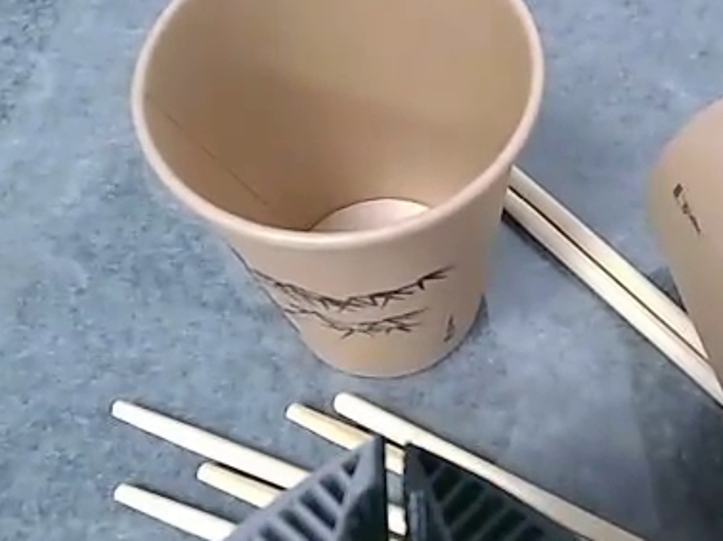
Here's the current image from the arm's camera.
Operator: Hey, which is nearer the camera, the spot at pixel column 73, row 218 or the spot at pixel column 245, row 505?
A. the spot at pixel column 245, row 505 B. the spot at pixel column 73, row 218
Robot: A.
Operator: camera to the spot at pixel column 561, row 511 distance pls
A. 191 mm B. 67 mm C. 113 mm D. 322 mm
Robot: A.
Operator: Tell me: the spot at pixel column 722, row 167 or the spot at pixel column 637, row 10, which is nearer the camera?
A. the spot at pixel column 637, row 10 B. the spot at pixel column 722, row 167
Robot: B.
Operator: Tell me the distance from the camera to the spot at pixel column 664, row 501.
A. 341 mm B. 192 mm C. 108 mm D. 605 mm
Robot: B.
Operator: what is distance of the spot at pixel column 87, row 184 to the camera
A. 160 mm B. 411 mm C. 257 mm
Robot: C.
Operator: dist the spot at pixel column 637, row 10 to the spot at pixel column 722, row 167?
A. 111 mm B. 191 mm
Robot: A.
